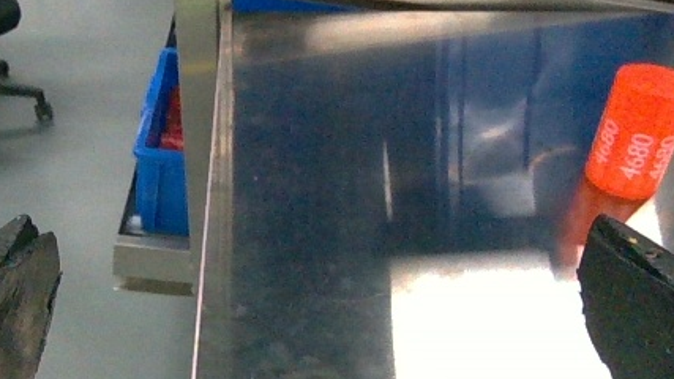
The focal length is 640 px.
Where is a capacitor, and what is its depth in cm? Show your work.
Position in the image: (641, 130)
Edges: (618, 197), (662, 67)
Size in pixels = √((662 - 618)² + (197 - 67)²) = 137 px
True size ≈ 9.3 cm
Depth = focal length · true size / size in pixels = 640 · 9.3 / 137 = 43.4 cm
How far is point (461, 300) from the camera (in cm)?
35.3
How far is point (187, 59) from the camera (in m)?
0.755
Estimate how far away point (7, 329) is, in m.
0.085
